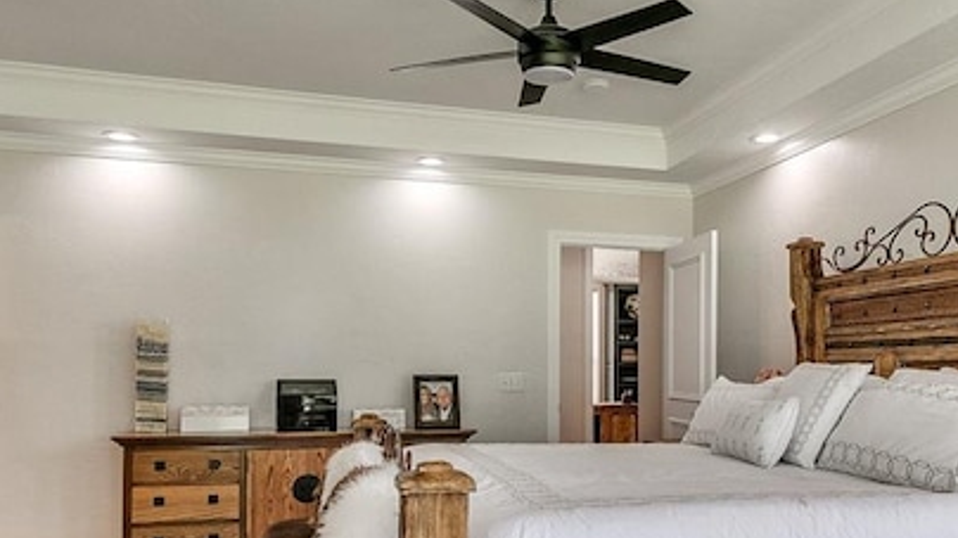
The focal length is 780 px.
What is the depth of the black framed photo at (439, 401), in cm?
476.6
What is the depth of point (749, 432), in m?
2.88
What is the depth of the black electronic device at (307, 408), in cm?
451.6
